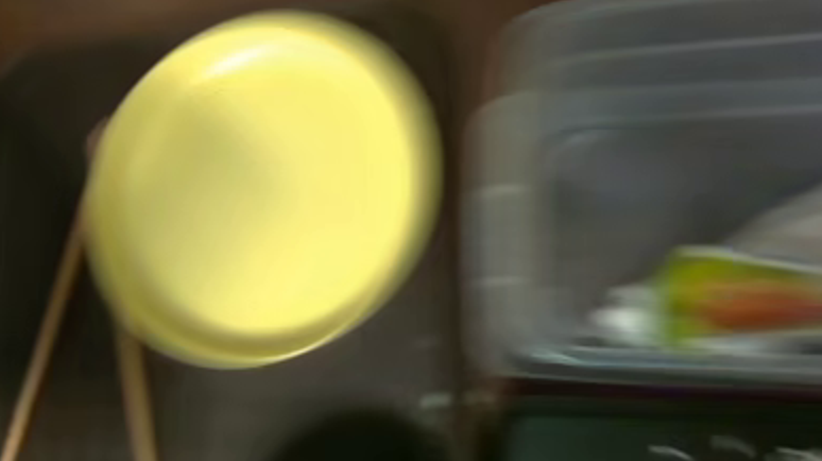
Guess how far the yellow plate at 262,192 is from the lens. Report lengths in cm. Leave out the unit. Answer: 37.8
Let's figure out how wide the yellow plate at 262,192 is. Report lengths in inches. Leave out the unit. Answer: 7.8
